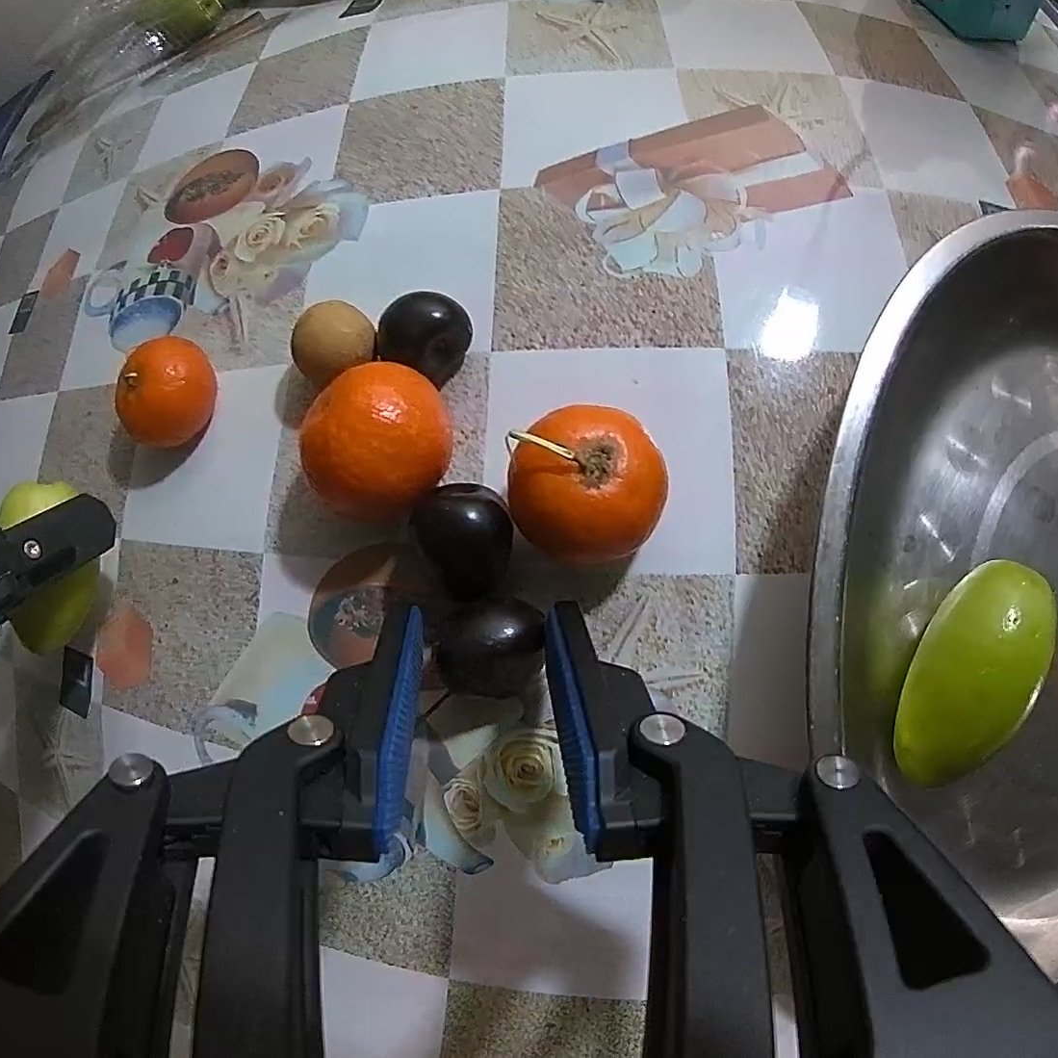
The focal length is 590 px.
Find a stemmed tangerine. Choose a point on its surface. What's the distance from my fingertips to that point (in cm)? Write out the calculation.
Where the fingertips would meet: pixel (481, 631), depth ≈ 12.9 cm
Stemmed tangerine: pixel (588, 496), depth ≈ 12.0 cm
Forward = object depth - fingertip depth = 12.0 - 12.9 = -0.9 cm
Right of the fingertips ≈ 2.2 cm
Down from the fingertips ≈ -3.1 cm
Total distance = √(forward² + right² + down²) = √((-0.9)² + 2.2² + (-3.1)²) = 3.9 cm
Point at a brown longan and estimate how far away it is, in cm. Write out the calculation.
Location: (333, 339)
Opposite edges: (292, 361), (367, 317)
Span in the image = √((367 - 292)² + (361 - 317)²) = 87 px
Actual span ≈ 2.5 cm
Distance from the camera = focal length · actual span / span in the image = 590 · 2.5 / 87 = 17.0 cm
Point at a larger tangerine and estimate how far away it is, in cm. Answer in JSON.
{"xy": [374, 438], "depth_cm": 13.2}
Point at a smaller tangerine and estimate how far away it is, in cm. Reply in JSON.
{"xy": [167, 392], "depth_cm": 16.4}
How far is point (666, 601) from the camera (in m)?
0.139
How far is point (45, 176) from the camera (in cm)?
28.1
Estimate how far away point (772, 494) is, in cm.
13.8
